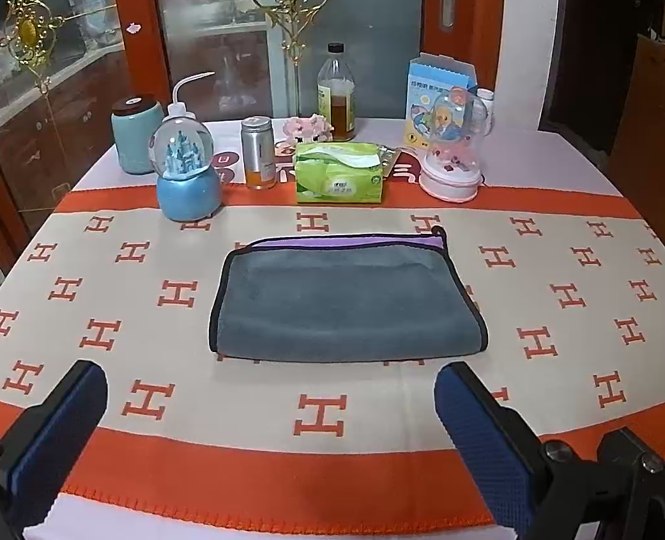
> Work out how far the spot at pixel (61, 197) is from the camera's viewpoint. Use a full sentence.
The distance from the camera to the spot at pixel (61, 197) is 41.5 inches.
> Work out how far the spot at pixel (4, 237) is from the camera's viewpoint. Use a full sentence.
The distance from the camera to the spot at pixel (4, 237) is 42.5 inches.
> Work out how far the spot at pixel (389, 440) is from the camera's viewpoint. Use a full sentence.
The distance from the camera to the spot at pixel (389, 440) is 13.5 inches.
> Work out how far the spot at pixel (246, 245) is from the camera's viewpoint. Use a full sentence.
The distance from the camera to the spot at pixel (246, 245) is 21.1 inches.
